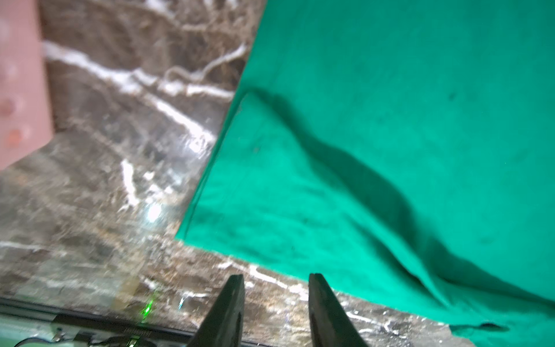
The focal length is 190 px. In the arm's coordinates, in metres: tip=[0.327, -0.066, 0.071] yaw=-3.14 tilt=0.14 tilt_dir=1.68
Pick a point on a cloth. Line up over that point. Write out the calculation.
Cloth: pixel (378, 176)
Spot straight below the gripper: (274, 198)
Offset right in the image ≈ 0.071 m
Offset up in the image ≈ 0.020 m
Image right, in the arm's axes = (cos(yaw), sin(yaw)) = (cos(-3.14), sin(-3.14)) = (-1.000, -0.002)
Image up, in the arm's axes = (-sin(yaw), cos(yaw)) = (0.002, -1.000)
Move = offset right · image right + offset up · image up = 0.071 · (-1.000, -0.002) + 0.020 · (0.002, -1.000) = (-0.071, -0.020) m
New position = tip + move = (0.327, -0.066) + (-0.071, -0.020) = (0.256, -0.086) m
Length of the move = √((-0.071)² + (-0.020)²) = 0.074 m
Lined up to begin with (within 0.02 m)? 0.074 ≥ 0.02, so no
